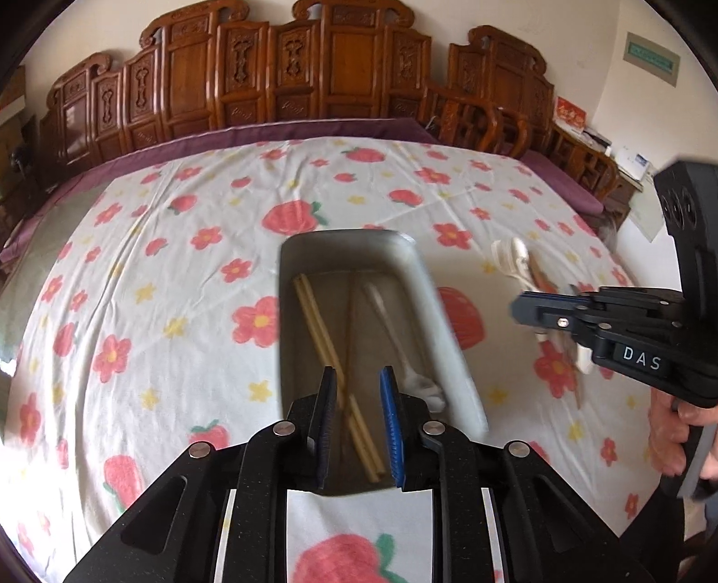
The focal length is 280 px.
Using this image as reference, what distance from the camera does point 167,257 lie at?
0.934ft

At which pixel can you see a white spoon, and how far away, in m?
(396,341), 0.243 m

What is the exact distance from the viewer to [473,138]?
0.765 meters

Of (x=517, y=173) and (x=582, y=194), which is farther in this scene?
(x=582, y=194)

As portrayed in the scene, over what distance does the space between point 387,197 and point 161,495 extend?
1.356ft

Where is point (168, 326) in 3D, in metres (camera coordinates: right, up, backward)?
(-0.187, -0.032, -0.227)

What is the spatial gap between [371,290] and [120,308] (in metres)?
0.287

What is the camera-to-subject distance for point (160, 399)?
0.181 meters

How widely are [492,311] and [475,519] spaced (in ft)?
0.875

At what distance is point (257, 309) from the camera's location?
0.251m

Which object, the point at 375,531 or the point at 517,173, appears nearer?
the point at 375,531

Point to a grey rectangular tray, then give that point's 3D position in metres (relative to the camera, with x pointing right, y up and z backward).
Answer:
(432,287), at (0.058, 0.004, -0.217)

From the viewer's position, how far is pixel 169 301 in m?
0.246

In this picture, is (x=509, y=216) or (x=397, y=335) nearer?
(x=397, y=335)

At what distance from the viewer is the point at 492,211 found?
0.419 meters

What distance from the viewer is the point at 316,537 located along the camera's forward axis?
0.133m

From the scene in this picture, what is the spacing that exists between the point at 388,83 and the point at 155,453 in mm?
1345

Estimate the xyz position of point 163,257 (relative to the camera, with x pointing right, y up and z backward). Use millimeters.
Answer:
(-243, 46, -285)

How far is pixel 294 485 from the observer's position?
0.064 metres
